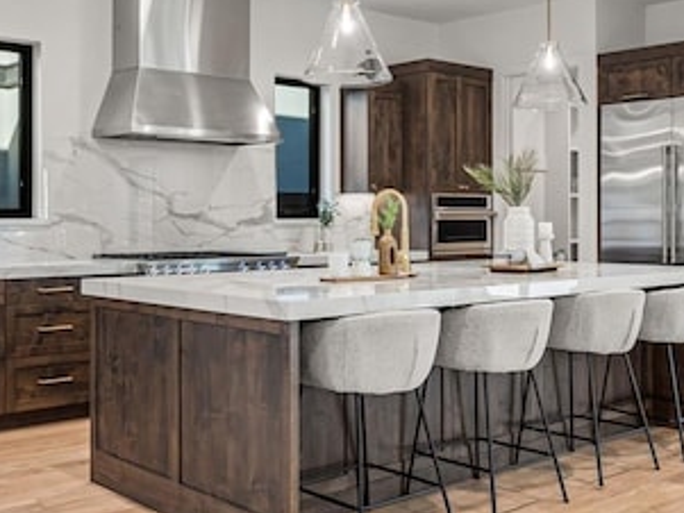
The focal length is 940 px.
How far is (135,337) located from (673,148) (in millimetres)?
4206

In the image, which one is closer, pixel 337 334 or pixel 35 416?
pixel 337 334

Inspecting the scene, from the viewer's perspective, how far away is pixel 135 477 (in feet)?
12.3

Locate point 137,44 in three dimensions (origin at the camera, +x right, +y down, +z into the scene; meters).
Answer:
(-1.25, -1.30, 5.72)

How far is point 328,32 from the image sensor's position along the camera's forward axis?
3.97 metres

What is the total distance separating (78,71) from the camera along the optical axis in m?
5.80

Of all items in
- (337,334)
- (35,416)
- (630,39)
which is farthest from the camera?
(630,39)

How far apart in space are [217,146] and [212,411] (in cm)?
338

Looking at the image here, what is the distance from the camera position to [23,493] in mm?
3903

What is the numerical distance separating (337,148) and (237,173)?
3.52ft

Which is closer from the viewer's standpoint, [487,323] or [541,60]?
[487,323]

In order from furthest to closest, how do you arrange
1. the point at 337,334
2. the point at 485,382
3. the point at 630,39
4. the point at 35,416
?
the point at 630,39
the point at 35,416
the point at 485,382
the point at 337,334

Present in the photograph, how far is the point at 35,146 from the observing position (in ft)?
18.7

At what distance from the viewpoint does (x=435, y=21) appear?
794 centimetres

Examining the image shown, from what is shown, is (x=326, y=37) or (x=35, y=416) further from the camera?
(x=35, y=416)

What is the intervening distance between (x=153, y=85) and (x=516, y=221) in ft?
8.12

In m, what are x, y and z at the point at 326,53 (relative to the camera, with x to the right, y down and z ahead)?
(-0.07, -0.86, 3.94)

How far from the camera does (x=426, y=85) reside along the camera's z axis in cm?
717

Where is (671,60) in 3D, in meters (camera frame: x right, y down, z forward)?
(2.27, -1.35, 6.39)

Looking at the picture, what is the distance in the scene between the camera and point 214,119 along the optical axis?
5899mm

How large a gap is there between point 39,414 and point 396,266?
91.9 inches

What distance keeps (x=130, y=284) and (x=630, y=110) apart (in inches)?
169

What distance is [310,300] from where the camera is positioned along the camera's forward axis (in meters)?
2.96
